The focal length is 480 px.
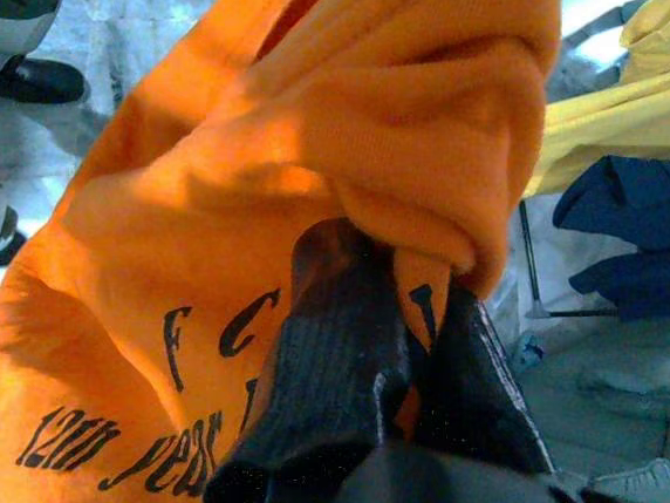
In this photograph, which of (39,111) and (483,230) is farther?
(39,111)

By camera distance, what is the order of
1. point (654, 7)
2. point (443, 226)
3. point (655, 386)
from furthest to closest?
point (655, 386)
point (654, 7)
point (443, 226)

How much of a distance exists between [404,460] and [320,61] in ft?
0.212

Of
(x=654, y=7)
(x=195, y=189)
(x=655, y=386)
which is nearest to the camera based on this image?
(x=195, y=189)

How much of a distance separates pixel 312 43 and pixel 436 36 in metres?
0.026

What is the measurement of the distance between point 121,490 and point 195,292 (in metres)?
0.061

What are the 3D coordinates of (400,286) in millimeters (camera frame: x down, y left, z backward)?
(5, -9, -62)

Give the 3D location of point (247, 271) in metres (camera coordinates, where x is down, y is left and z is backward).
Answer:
(0.004, 0.019, -0.105)

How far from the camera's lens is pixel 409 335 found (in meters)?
0.061

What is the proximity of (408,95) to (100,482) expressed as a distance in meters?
0.133

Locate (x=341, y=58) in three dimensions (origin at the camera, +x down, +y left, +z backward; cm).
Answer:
(-3.2, -0.1, -7.9)

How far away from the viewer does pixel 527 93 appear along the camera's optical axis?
0.064m

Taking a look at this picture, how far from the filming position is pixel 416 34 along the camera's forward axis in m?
0.069

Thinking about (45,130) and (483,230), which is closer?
(483,230)

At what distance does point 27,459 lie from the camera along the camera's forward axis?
147 millimetres

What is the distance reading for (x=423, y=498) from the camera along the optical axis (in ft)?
0.176

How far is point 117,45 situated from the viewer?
31.82 inches

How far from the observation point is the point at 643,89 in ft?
2.201

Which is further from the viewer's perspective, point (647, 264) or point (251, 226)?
point (647, 264)

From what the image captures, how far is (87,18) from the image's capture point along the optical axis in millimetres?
789

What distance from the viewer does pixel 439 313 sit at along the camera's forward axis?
0.061 m

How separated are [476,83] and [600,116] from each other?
795 mm
